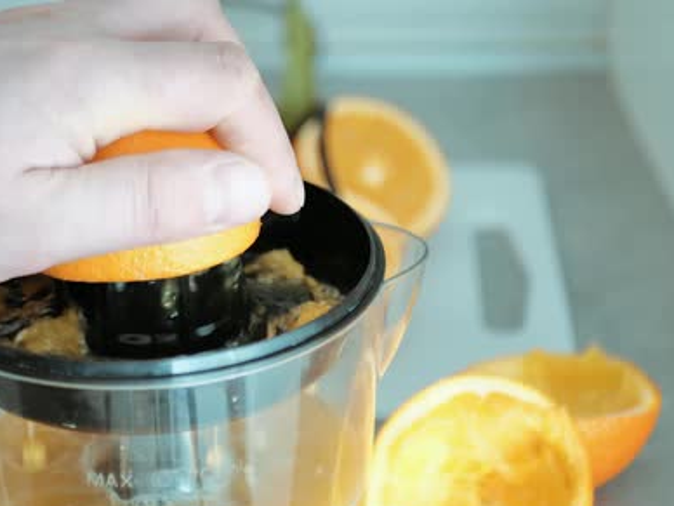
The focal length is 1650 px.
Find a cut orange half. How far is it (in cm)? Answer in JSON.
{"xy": [164, 253], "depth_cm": 54.0}
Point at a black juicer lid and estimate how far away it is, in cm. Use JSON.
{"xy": [105, 378], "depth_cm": 52.0}
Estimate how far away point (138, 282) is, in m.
0.56
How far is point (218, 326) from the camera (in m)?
0.58
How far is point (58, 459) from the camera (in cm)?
60.3
